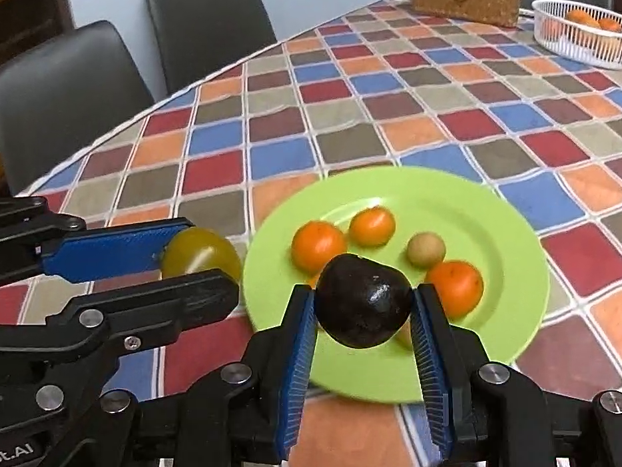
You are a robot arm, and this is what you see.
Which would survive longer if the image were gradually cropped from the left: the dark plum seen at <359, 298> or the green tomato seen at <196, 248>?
the dark plum
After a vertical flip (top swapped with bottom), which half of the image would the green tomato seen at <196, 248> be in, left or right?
left
